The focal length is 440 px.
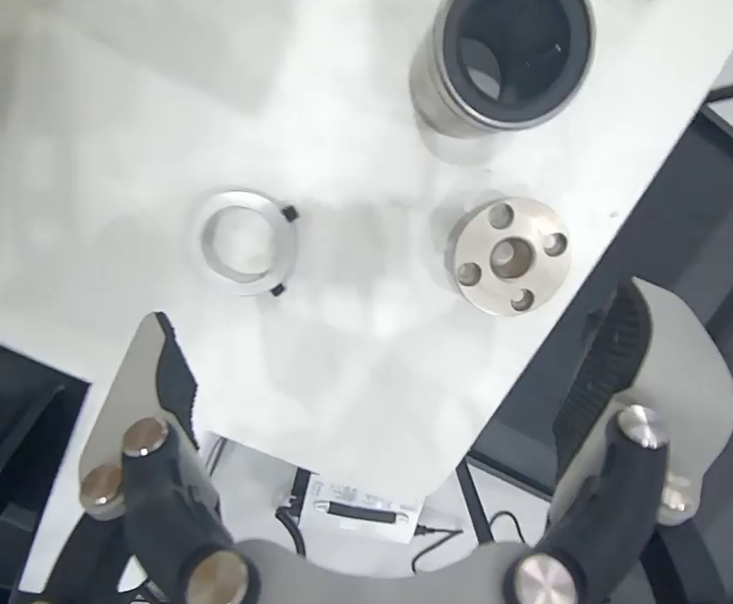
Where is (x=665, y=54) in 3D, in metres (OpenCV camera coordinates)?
(0.142, -0.119, 0.184)

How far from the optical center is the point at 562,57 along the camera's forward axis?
0.426 feet

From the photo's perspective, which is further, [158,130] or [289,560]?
[158,130]

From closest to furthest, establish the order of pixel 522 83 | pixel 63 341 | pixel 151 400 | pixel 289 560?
pixel 289 560, pixel 151 400, pixel 522 83, pixel 63 341

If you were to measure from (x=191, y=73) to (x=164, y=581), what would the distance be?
19.7 cm

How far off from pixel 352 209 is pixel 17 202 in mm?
159

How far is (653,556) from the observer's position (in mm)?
74

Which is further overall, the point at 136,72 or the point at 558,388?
the point at 558,388

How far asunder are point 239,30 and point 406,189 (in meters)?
0.101

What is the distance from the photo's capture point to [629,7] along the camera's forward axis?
17.8 cm

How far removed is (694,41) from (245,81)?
0.214 m

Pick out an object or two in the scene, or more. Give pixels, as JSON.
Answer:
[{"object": "ring", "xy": [249, 240]}]

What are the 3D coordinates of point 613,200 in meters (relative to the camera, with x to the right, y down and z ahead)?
(0.125, -0.052, 0.207)

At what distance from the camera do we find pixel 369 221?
0.212 metres

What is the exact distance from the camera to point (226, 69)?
190mm

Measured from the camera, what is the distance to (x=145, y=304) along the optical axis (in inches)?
8.88

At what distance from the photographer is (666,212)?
0.744m

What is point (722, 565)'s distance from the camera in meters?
0.549
